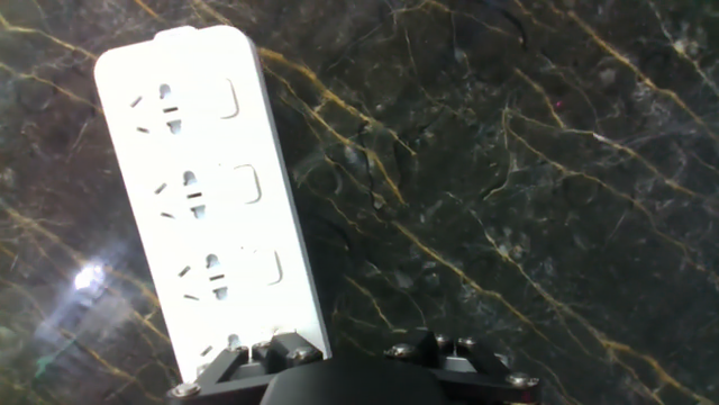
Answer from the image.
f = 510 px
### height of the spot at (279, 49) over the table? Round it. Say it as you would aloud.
zero centimetres

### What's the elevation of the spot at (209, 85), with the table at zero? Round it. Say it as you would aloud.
three centimetres

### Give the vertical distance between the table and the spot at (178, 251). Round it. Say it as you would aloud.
three centimetres

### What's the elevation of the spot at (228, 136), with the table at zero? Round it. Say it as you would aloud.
three centimetres

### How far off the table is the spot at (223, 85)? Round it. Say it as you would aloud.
three centimetres

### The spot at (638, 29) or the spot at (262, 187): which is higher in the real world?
the spot at (262, 187)

